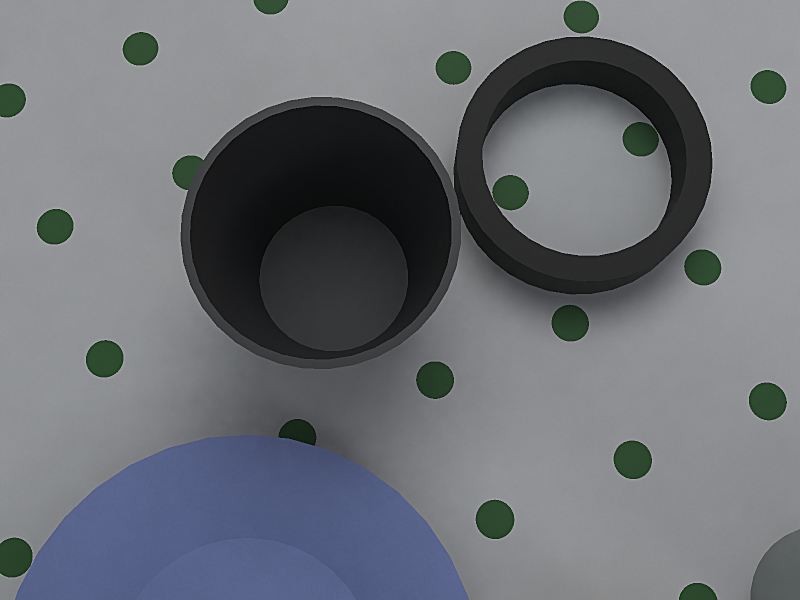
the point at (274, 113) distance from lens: 37 cm
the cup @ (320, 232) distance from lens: 44 cm
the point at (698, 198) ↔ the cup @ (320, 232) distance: 14 cm
